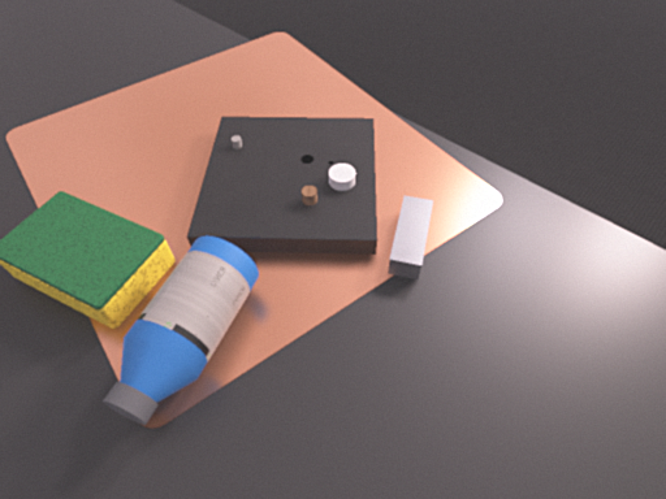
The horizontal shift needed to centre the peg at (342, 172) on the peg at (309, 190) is 0.037 m.
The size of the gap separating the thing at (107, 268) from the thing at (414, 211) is 0.180 m.
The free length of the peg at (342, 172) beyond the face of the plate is 0.011 m.
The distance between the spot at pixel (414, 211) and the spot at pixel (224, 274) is 0.172 m.
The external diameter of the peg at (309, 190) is 0.013 m.
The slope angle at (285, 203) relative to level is 0 deg.
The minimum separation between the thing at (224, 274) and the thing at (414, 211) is 0.104 m.
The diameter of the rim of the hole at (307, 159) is 0.013 m.
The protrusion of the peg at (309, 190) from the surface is 0.012 m.
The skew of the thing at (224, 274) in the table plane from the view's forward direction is 23 deg.
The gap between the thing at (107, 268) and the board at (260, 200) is 0.016 m.
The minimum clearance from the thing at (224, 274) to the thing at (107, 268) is 0.027 m.
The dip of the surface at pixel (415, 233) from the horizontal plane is 0 deg.
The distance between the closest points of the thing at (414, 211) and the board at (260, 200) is 0.013 m.
